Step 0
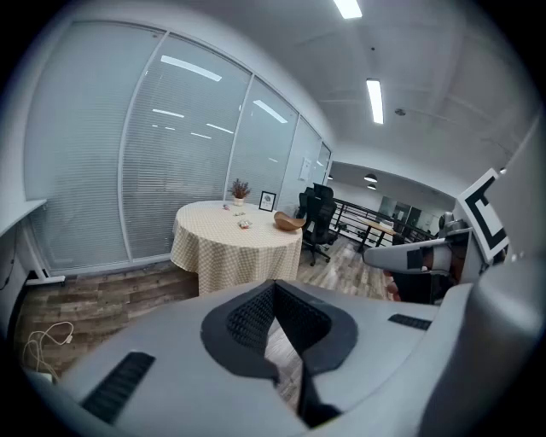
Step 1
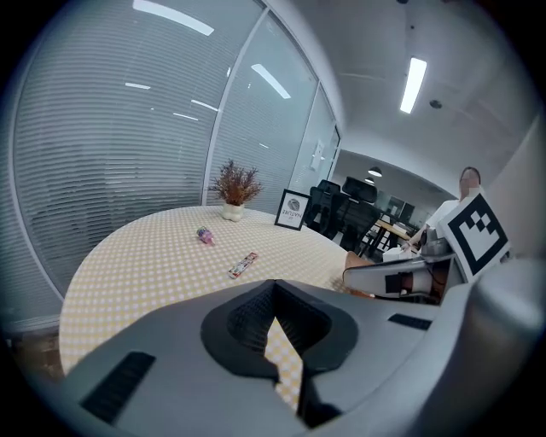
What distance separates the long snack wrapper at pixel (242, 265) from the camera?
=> 33.8 cm.
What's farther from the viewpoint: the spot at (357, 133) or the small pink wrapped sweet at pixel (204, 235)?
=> The spot at (357, 133).
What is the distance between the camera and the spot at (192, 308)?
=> 5.6 cm.
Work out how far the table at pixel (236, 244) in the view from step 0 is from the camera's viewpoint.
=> 60.3 cm.
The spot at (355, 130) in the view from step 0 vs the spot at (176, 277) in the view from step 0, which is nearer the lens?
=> The spot at (176, 277) in the view from step 0.
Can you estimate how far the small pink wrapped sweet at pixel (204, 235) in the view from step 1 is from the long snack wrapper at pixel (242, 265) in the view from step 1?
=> 16.3 cm.
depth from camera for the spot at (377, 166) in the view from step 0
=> 270.5 cm.
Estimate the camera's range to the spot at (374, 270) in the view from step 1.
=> 10.7 cm.
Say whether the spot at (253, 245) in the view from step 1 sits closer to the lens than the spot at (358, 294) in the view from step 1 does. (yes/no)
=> No.
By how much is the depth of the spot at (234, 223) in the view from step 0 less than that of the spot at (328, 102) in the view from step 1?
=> 66.8 cm.
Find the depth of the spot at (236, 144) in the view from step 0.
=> 138.5 cm.
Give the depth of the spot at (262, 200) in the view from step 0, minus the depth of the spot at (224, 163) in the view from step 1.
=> 54.1 cm.
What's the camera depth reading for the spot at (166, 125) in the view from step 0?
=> 80.5 cm.
